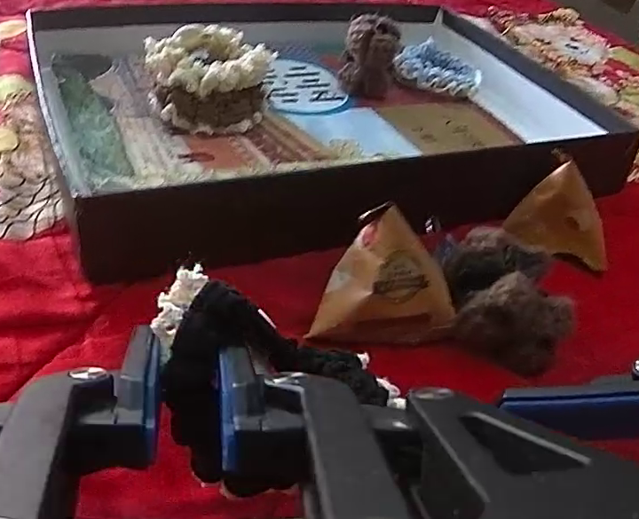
Range to point column 477, row 66, in cm? Reply in plain English.
=> 47.0 cm, roughly.
Point column 568, row 460: more than 10 cm from the lens or not? Return a boolean.
=> False
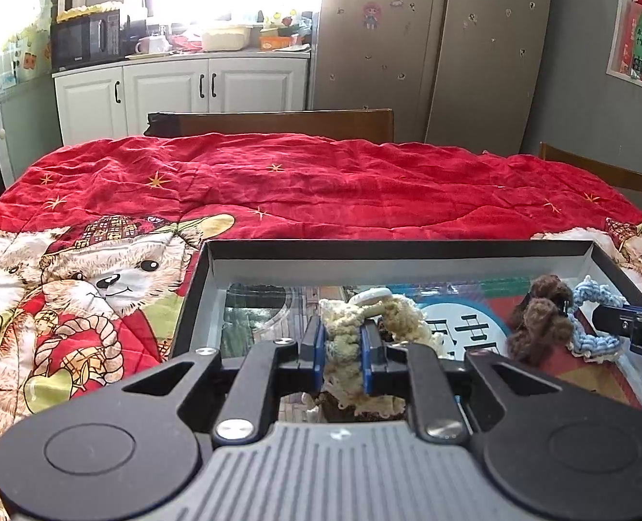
Range to point column 147, row 170, in cm? Reply in plain English.
=> 36.6 cm, roughly.
Point column 413, row 252: more than 14 cm from the lens or not? Return a boolean.
=> True
